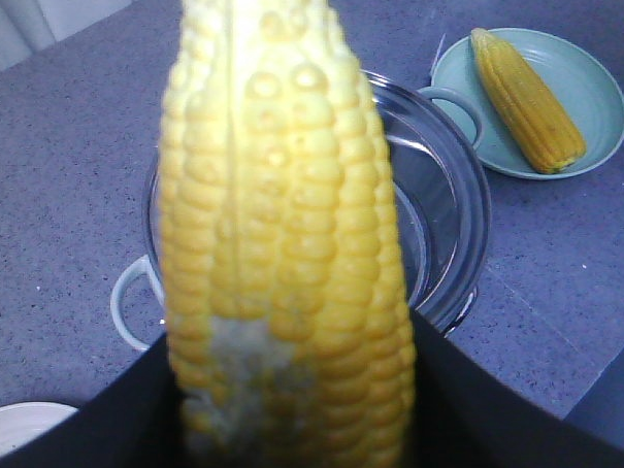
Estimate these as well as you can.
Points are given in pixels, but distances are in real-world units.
* **distance between the point at <215, 358> and the point at <431, 171>:** 33.9 cm
* **the point at <396, 287> depth:** 9.1 cm
* **more remote of the point at <431, 171> and the point at <215, 358>:** The point at <431, 171>
* **the point at <183, 211> z-depth:** 8.3 cm
* **closer one (the point at <75, 304>, the point at <334, 52>):** The point at <334, 52>
* **distance camera to the point at <142, 48>:** 58.5 cm
